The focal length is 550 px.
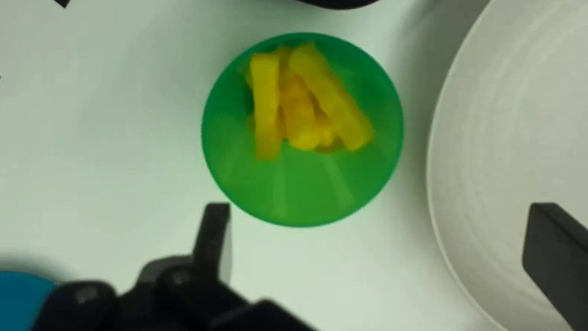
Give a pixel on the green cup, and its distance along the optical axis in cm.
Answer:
[305,191], 24.4 cm

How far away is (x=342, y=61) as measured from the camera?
9.00 inches

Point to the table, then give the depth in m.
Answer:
[88,203], 0.300 m

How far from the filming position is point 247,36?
10.85 inches

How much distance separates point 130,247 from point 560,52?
25.2 cm

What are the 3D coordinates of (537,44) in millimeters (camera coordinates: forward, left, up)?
(278, -122, 61)

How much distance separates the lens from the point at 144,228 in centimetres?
30.6

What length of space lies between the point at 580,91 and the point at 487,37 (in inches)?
2.50

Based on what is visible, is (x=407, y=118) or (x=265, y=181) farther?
(x=407, y=118)

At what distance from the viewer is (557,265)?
14.5 centimetres

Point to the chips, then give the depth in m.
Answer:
[305, 108], 0.239 m

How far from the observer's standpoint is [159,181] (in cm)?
29.8

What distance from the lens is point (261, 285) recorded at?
0.321 m

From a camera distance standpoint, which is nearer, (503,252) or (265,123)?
(265,123)

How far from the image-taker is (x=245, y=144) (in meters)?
0.241

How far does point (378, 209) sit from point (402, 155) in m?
0.034

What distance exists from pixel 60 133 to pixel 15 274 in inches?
3.39

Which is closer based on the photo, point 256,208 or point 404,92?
point 256,208

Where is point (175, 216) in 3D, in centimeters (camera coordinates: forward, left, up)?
(30.5, 6.7, -2.9)

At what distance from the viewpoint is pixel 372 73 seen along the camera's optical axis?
0.223m
